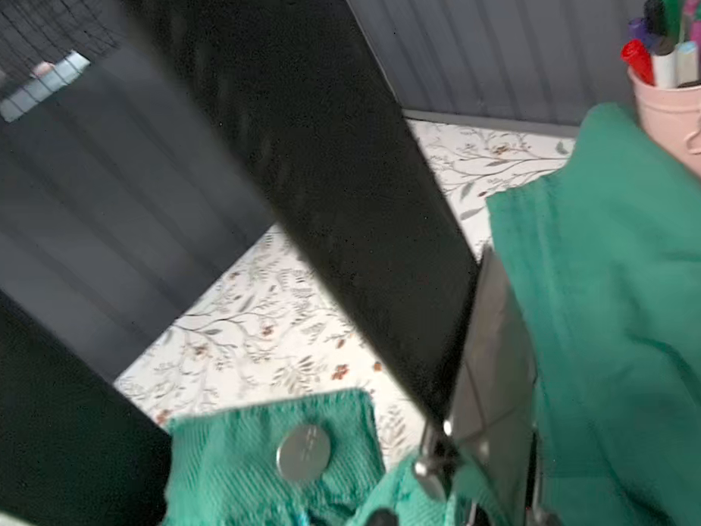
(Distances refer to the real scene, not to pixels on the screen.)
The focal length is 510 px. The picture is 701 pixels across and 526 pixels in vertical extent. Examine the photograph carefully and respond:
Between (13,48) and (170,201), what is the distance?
0.673ft

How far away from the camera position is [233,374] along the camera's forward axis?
561 millimetres

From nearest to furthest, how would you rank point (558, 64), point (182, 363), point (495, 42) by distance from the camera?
point (558, 64), point (495, 42), point (182, 363)

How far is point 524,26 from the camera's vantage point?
51.7 centimetres

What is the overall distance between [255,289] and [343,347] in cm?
18.6

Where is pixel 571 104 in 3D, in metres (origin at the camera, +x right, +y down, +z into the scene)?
(0.254, -0.171, 0.541)

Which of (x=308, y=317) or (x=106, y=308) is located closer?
(x=308, y=317)

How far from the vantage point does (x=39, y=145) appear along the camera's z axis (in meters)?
0.621

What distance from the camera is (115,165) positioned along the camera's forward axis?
2.182ft

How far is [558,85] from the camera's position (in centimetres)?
53.6

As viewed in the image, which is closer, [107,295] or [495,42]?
[495,42]

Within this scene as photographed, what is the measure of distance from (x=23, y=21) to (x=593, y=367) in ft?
1.986

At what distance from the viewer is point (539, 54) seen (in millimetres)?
526

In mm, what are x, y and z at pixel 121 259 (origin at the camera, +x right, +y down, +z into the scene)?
(-260, -5, 691)

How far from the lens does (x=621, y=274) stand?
0.355 m

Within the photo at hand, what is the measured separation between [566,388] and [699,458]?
0.344 feet

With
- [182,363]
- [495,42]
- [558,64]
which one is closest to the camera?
[558,64]

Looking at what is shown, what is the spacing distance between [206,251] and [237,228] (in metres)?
0.049

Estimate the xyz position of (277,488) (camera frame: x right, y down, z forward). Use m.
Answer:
(-0.023, 0.076, 0.197)

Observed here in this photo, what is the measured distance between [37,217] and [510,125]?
532mm

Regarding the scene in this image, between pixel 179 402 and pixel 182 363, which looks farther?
pixel 182 363

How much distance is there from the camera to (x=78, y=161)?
643mm

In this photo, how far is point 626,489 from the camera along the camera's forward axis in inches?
10.56
